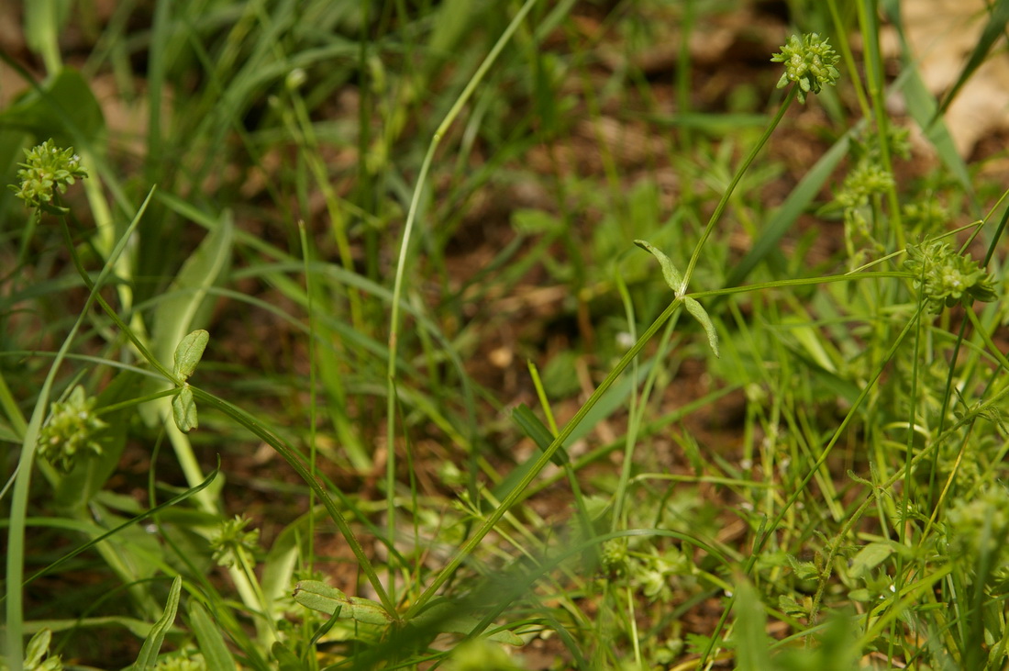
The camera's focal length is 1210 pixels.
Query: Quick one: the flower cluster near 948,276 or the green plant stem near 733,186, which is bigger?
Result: green plant stem
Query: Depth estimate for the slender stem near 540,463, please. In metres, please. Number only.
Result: 0.23
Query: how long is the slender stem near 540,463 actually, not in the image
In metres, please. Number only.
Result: 0.08
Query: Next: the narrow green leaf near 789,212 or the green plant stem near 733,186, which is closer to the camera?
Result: green plant stem
